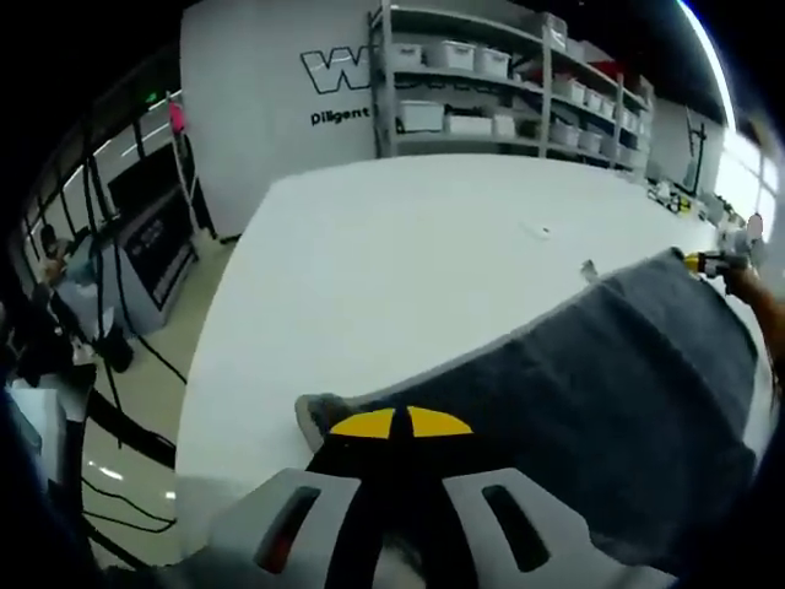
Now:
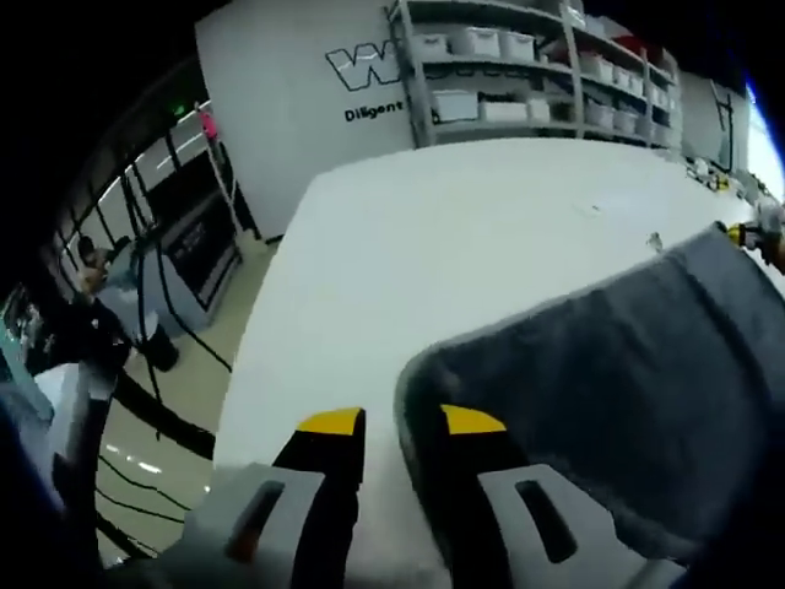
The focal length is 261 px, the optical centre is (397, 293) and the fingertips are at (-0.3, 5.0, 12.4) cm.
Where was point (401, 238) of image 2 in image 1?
[346, 252]
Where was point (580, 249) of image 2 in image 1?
[521, 271]
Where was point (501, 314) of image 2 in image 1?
[439, 346]
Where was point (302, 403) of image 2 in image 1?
[249, 413]
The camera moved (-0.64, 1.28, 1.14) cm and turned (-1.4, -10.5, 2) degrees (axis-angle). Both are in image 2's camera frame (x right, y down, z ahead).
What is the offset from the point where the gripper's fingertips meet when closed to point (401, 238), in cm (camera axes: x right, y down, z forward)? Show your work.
Match in image 1: (346, 252)
Lens distortion: small
With the camera's turn undone = (346, 252) rotated by (1.4, 10.5, -2) degrees = (393, 247)
Shift in y = 247 - 238 = 9 px, too small to triangulate
Estimated depth ~ 31.3 cm
Right of the camera = (x - centre x) * depth / focal length = (401 - 397) * 31.3 / 261 = 0.5 cm
Down from the camera = (y - centre y) * depth / focal length = (238 - 293) * 31.3 / 261 = -6.6 cm
From the fingertips = (right, down, depth) - fingertips = (0.5, -6.6, 31.3) - (-0.3, 5.0, 12.4) = (0.8, -11.6, 18.9) cm
Between the fingers? no
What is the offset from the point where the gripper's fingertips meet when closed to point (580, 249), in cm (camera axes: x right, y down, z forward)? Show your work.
Match in image 1: (521, 271)
Lens distortion: too large to triangulate
Estimated depth ~ 23.3 cm
Right of the camera ~ 20.3 cm
Down from the camera ~ -4.8 cm
From the fingertips = (right, down, depth) - fingertips = (20.3, -4.8, 23.3) - (-0.3, 5.0, 12.4) = (20.6, -9.8, 10.9) cm
Between the fingers? no
